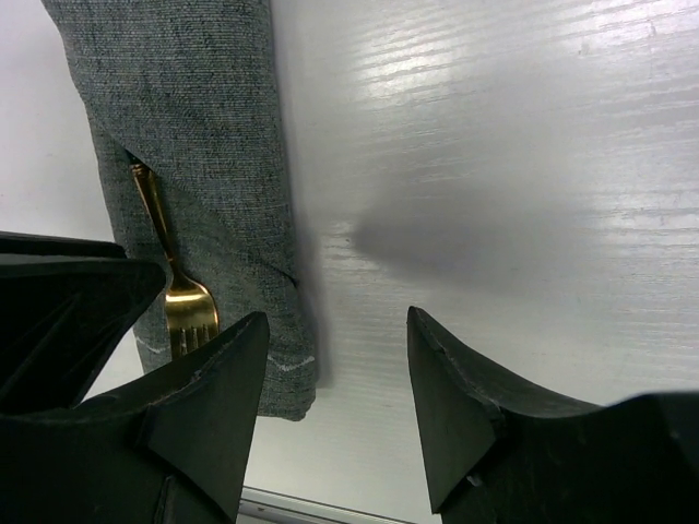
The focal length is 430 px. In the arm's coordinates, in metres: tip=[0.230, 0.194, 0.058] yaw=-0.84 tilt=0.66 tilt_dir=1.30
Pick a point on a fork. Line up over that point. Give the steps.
Fork: pixel (188, 311)
Spot straight below the gripper: (373, 284)
Gap right in the image ≈ -0.083 m
Gap up in the image ≈ -0.017 m
Image right, in the arm's axes = (cos(yaw), sin(yaw)) = (cos(-0.84), sin(-0.84)) = (0.667, -0.745)
Image up, in the arm's axes = (-sin(yaw), cos(yaw)) = (0.745, 0.667)
Move = gap right × image right + gap up × image up = -0.083 × (0.667, -0.745) + (-0.017) × (0.745, 0.667) = (-0.068, 0.050) m
Goal = tip + move = (0.230, 0.194) + (-0.068, 0.050) = (0.162, 0.244) m
Length of the move = √((-0.068)² + 0.050²) = 0.084 m
Lined up before the move (within 0.02 m)? 0.084 ≥ 0.02, so no
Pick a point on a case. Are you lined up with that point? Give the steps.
Case: pixel (208, 131)
Spot straight below the gripper: (373, 284)
Gap right in the image ≈ -0.055 m
Gap up in the image ≈ 0.063 m
Image right, in the arm's axes = (cos(yaw), sin(yaw)) = (cos(-0.84), sin(-0.84)) = (0.667, -0.745)
Image up, in the arm's axes = (-sin(yaw), cos(yaw)) = (0.745, 0.667)
Move = gap right × image right + gap up × image up = -0.055 × (0.667, -0.745) + 0.063 × (0.745, 0.667) = (0.010, 0.083) m
Goal = tip + move = (0.230, 0.194) + (0.010, 0.083) = (0.240, 0.277) m
Length of the move = √(0.010² + 0.083²) = 0.084 m
Lined up (within 0.02 m)? 0.084 ≥ 0.02, so no
